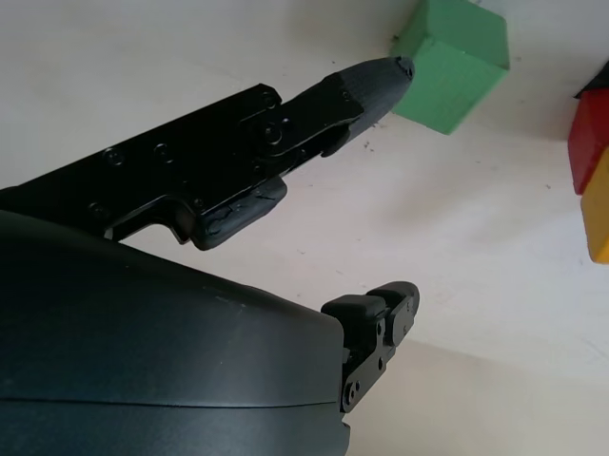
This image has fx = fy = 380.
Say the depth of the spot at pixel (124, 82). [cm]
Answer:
The spot at pixel (124, 82) sits 30.3cm from the camera.
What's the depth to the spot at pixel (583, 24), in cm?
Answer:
The camera sees the spot at pixel (583, 24) at a depth of 19.7cm.
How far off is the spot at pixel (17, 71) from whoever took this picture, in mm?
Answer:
The spot at pixel (17, 71) sits 321mm from the camera.
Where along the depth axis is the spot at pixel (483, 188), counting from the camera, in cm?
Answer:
The spot at pixel (483, 188) sits 32.4cm from the camera.
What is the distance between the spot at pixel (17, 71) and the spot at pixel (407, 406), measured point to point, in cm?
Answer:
The segment joining the spot at pixel (17, 71) and the spot at pixel (407, 406) has a length of 74.9cm.
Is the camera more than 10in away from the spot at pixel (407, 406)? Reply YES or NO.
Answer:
YES
